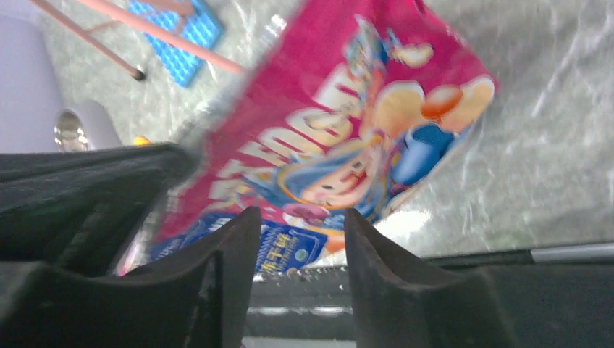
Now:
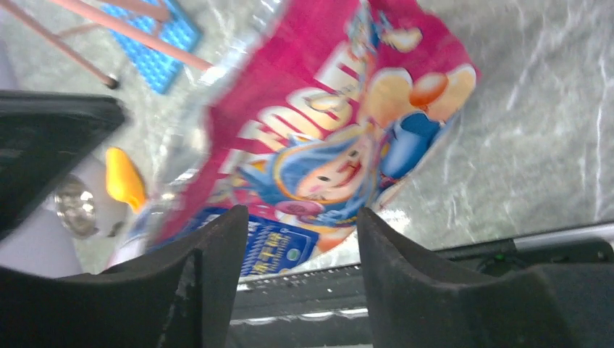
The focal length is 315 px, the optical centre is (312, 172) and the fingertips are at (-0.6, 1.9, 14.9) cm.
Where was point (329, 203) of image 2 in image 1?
[334, 208]
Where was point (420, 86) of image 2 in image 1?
[432, 99]
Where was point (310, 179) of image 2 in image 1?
[315, 187]
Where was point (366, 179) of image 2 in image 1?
[373, 187]
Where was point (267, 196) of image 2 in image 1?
[274, 200]
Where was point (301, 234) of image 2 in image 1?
[309, 236]
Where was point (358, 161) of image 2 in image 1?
[363, 171]
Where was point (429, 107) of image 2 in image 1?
[442, 118]
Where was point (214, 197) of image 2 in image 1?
[221, 203]
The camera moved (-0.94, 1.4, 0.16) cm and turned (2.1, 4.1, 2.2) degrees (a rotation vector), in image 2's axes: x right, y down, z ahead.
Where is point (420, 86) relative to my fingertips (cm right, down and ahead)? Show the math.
Same point in image 1: (432, 99)
Lens distortion: small
With the camera's turn undone = (432, 99) rotated by (-2.1, -4.1, -2.2) degrees = (403, 109)
Disparity in y = 109 − 86 = 23 px
Pixels from centre = 109 − 172 = -63 px
Depth = (focal length × move down − pixels from centre × move ahead) / disparity = (315 × 1.4 − (-63) × 0.16) / 23 = (441 − (-10.08)) / 23 = 451.08 / 23 = 19.6 cm
Right of the camera = (x − centre x) × depth / focal length = (420 − 312) × 19.6 / 315 = 6.7 cm
Down from the camera = (y − centre y) × depth / focal length = (86 − 172) × 19.6 / 315 = -5.4 cm
From the fingertips = (right, down, depth) − fingertips = (6.7, -5.4, 19.6) − (-0.6, 1.9, 14.9) = (7.3, -7.3, 4.7) cm
Between the fingers? no
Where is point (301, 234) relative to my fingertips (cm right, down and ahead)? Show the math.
Same point in image 1: (309, 236)
Lens distortion: small
With the camera's turn undone = (309, 236) rotated by (-2.1, -4.1, -2.2) degrees = (289, 249)
Disparity in y = 249 − 234 = 15 px
Pixels from centre = 249 − 172 = 77 px
Depth = (focal length × move down − pixels from centre × move ahead) / disparity = (315 × 1.4 − 77 × 0.16) / 15 = (441 − 12.32) / 15 = 428.68 / 15 = 28.6 cm
Right of the camera = (x − centre x) × depth / focal length = (301 − 312) × 28.6 / 315 = -1.0 cm
Down from the camera = (y − centre y) × depth / focal length = (234 − 172) × 28.6 / 315 = 5.6 cm
From the fingertips = (right, down, depth) − fingertips = (-1.0, 5.6, 28.6) − (-0.6, 1.9, 14.9) = (-0.4, 3.7, 13.7) cm
Between the fingers? no
